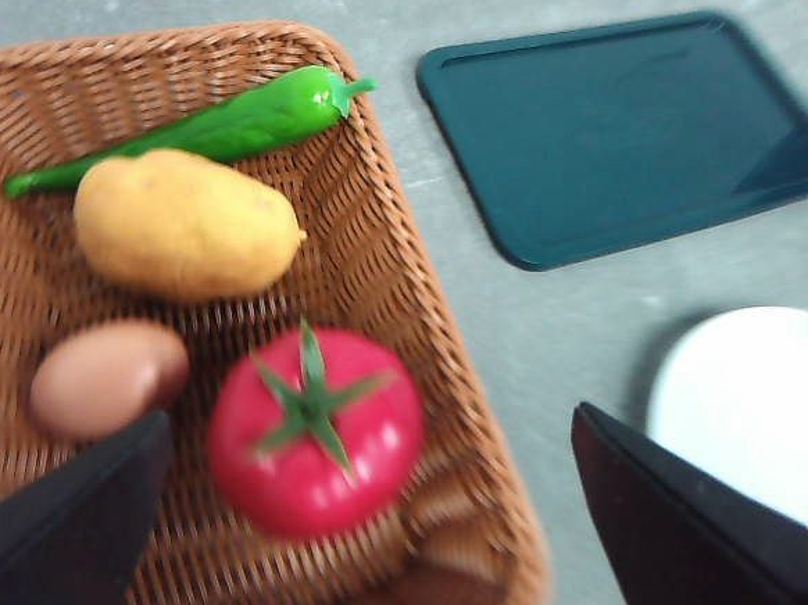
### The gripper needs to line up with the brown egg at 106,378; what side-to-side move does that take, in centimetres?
Approximately 10.5 cm left.

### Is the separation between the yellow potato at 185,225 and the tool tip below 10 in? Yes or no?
yes

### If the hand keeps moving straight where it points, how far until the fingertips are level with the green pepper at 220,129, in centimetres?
Approx. 20.4 cm.

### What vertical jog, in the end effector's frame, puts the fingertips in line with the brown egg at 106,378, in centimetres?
Shift 5.4 cm down.

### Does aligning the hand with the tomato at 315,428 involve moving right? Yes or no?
no

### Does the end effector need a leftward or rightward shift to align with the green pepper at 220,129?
Left, as far as I can tell.

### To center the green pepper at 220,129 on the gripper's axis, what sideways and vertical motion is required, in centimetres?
Go 7.5 cm left and 2.9 cm up.

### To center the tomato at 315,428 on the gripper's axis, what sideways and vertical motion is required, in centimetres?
The gripper should go 2.1 cm left and 5.6 cm down.

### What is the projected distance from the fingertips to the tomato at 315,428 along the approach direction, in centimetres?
It's 8.1 cm.

